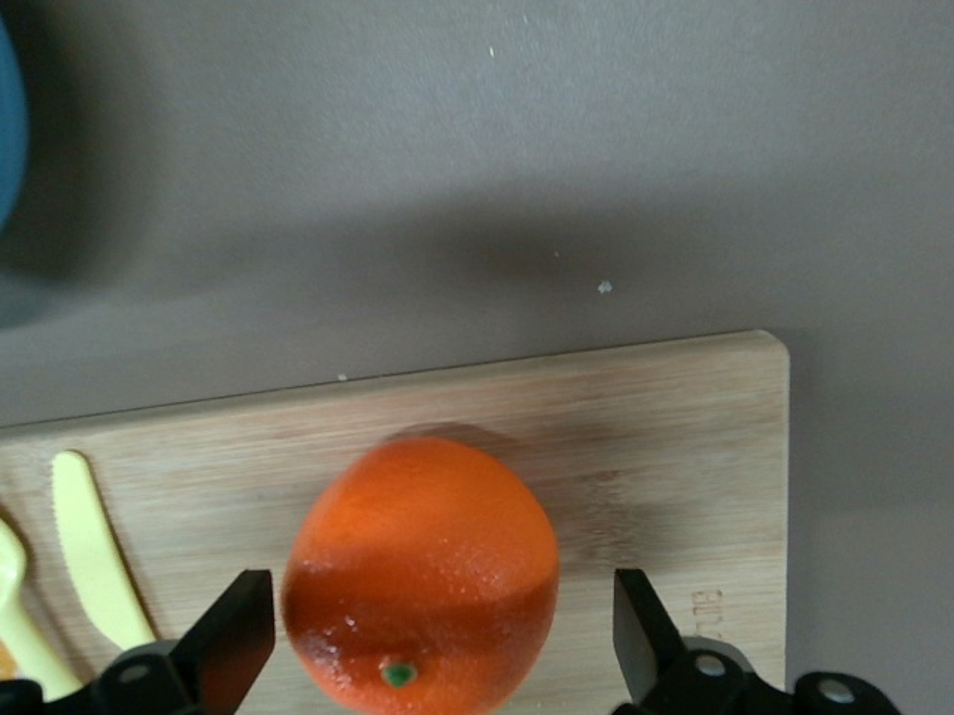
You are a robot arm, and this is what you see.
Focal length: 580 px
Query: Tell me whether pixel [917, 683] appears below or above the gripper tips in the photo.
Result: Below
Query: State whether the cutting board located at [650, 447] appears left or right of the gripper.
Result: Right
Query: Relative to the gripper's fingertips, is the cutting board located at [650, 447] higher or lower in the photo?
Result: Higher
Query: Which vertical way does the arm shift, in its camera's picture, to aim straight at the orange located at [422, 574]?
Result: Up
